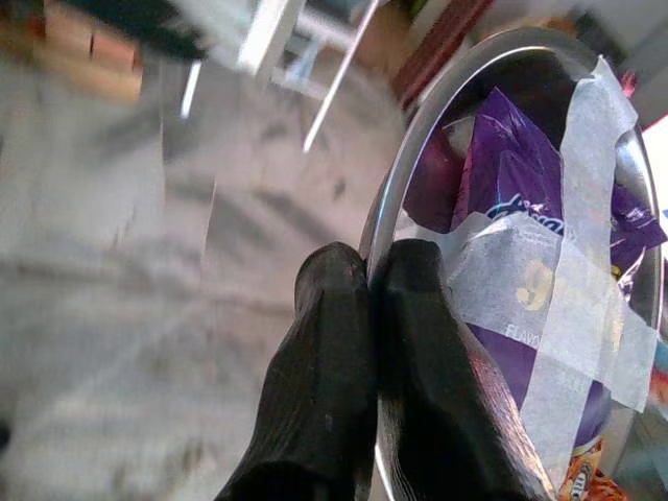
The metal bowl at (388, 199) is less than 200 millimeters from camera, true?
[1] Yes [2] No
1
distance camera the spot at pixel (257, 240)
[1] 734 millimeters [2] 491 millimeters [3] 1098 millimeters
3
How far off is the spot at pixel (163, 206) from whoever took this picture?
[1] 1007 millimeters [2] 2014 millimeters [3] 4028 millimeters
1
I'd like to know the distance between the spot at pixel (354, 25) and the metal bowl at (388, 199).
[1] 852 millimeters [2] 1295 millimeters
2
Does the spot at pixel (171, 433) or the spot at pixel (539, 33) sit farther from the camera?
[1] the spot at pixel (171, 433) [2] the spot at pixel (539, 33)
1
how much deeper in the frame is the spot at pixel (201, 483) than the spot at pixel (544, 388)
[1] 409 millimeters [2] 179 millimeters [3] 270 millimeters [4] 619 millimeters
4
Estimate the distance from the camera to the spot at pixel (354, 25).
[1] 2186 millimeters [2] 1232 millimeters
2
